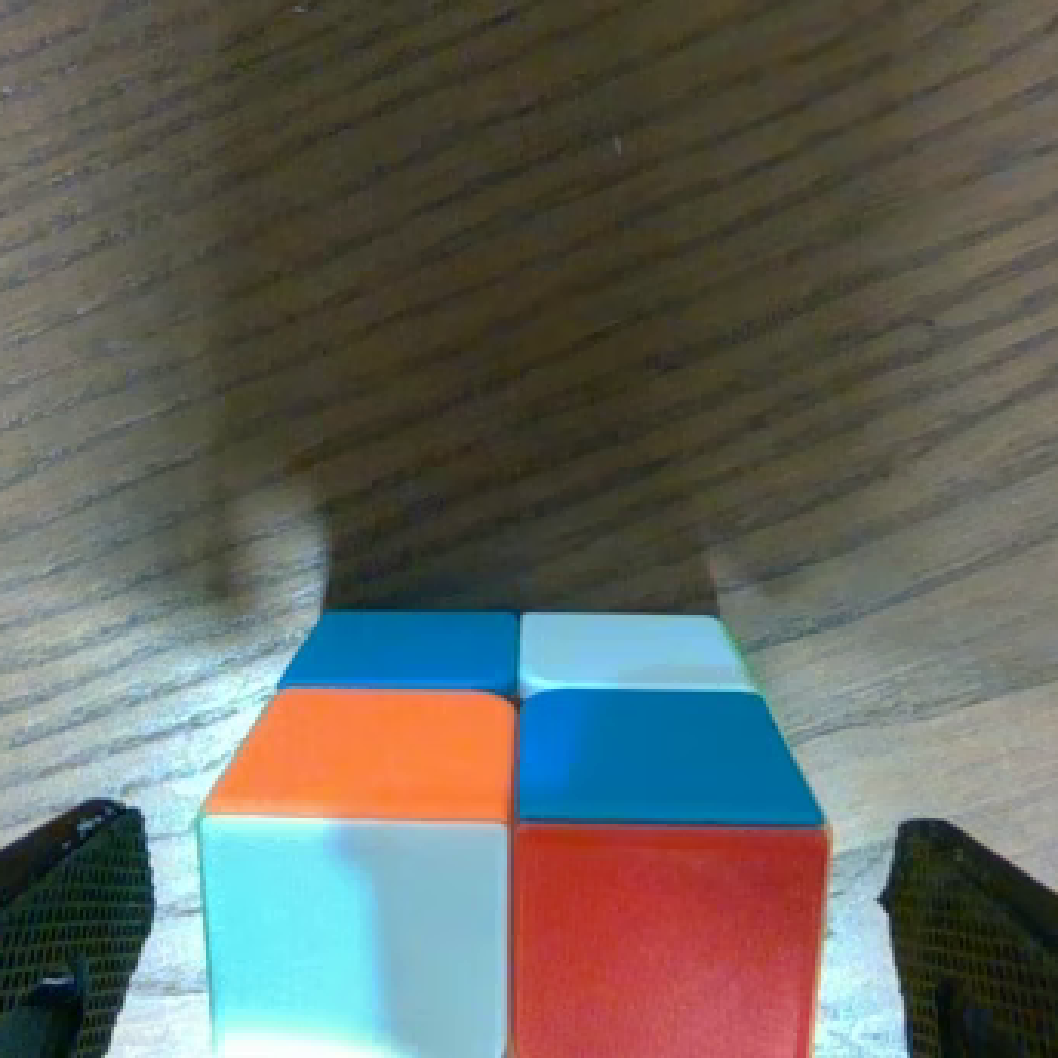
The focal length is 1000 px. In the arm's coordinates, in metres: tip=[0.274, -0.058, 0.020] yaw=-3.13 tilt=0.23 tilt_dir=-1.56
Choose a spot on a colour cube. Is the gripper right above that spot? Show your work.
Colour cube: at (515, 884)
Spot straight below the gripper: (508, 891)
Gap right in the image ≈ 0.000 m
Gap up in the image ≈ 0.011 m
Image right, in the arm's axes = (cos(yaw), sin(yaw)) = (cos(-3.13), sin(-3.13)) = (-1.000, -0.012)
Image up, in the arm's axes = (-sin(yaw), cos(yaw)) = (0.012, -1.000)
Move = gap right × image right + gap up × image up = 0.000 × (-1.000, -0.012) + 0.011 × (0.012, -1.000) = (0.000, -0.011) m
Goal = tip + move = (0.274, -0.058) + (0.000, -0.011) = (0.274, -0.069) m
Length of the move = √(0.000² + (-0.011)²) = 0.011 m
Lined up (within 0.02 m)? 0.011 < 0.02, so yes
